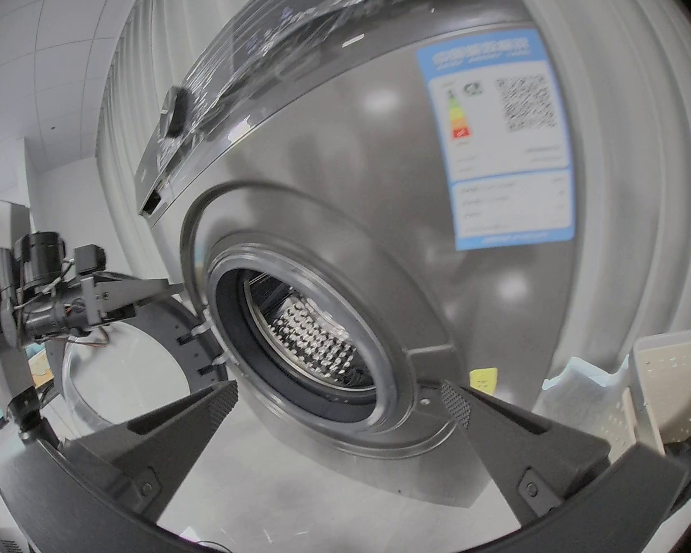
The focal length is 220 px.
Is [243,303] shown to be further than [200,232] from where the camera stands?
Yes

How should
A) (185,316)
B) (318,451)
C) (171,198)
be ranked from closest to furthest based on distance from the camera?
(171,198) → (185,316) → (318,451)

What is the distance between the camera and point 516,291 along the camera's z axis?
0.364ft

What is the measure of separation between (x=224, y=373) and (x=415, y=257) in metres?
0.453

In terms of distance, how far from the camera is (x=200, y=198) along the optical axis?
8.13 inches

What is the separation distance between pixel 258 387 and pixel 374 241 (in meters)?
0.434

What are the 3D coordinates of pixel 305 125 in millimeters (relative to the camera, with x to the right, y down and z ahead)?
(-25, -98, 121)

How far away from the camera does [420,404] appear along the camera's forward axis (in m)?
0.202

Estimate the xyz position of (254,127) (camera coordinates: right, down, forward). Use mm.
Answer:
(-68, -113, 135)

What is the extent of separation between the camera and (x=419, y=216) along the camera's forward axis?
120mm

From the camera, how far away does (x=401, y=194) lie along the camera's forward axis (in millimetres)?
119

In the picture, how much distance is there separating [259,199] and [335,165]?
3.27 inches

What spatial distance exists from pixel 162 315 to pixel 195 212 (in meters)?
0.220

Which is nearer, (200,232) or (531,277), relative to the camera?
(531,277)

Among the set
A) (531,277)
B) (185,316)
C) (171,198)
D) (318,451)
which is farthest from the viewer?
(318,451)

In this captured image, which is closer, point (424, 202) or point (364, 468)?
point (424, 202)

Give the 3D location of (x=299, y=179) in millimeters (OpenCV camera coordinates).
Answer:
(-32, -69, 144)

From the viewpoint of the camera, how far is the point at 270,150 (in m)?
0.141

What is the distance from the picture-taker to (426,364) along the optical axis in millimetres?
175

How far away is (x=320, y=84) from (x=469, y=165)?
3.86 inches

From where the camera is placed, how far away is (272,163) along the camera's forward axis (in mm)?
146

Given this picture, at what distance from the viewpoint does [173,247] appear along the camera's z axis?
0.307m

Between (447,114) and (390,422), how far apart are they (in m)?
0.306
